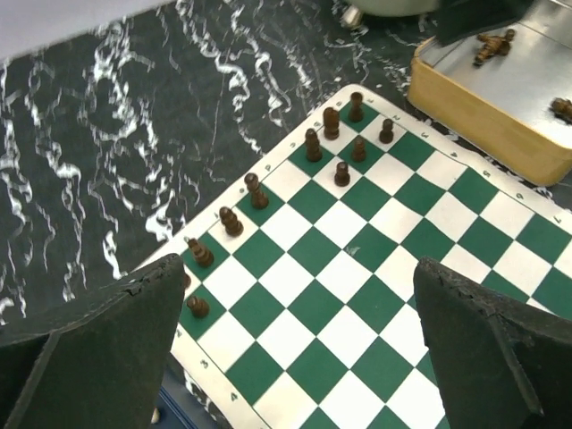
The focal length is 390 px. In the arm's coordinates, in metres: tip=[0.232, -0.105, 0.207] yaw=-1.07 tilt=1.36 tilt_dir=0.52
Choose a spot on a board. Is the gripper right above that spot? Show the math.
Board: at (304, 357)
Where the gripper would land: (319, 346)
Gap right in the image ≈ -0.012 m
Gap up in the image ≈ -0.008 m
Image right, in the arm's axes = (cos(yaw), sin(yaw)) = (cos(-1.07), sin(-1.07)) = (0.480, -0.877)
Image up, in the arm's axes = (-sin(yaw), cos(yaw)) = (0.877, 0.480)
Move = gap right · image right + gap up · image up = -0.012 · (0.480, -0.877) + (-0.008) · (0.877, 0.480) = (-0.013, 0.007) m
Target = tip + move = (0.232, -0.105) + (-0.013, 0.007) = (0.219, -0.098) m
Distance to move = √((-0.013)² + 0.007²) = 0.015 m
Lined up (within 0.02 m)? 0.015 < 0.02, so yes
